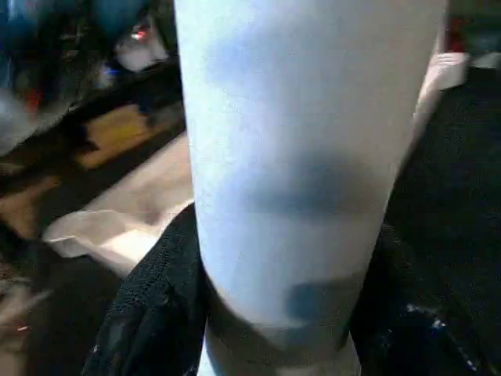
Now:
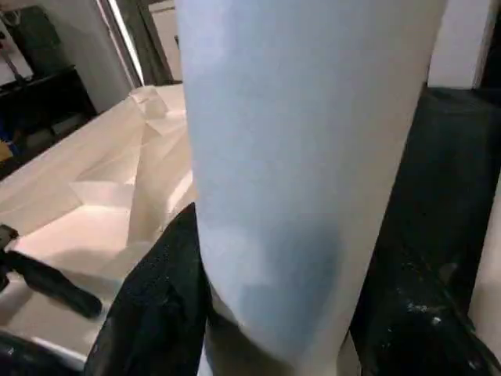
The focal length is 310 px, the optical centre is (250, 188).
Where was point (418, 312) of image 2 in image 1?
on the gripper
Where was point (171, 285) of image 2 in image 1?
on the gripper
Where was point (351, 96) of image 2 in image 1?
out of view
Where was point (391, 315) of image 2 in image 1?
on the gripper
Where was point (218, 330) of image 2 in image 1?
on the gripper
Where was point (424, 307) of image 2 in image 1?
on the gripper
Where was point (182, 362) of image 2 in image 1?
on the gripper
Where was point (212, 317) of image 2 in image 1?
on the gripper
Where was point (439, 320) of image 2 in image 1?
on the gripper
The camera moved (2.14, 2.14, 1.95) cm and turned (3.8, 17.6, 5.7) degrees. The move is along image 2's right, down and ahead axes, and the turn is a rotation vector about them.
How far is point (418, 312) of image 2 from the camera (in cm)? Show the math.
Match in image 1: it moves with the camera, so can't triangulate
Estimated depth ≈ 6.0 cm
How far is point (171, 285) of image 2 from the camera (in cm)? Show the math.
Match in image 1: it moves with the camera, so can't triangulate
Estimated depth ≈ 6.3 cm
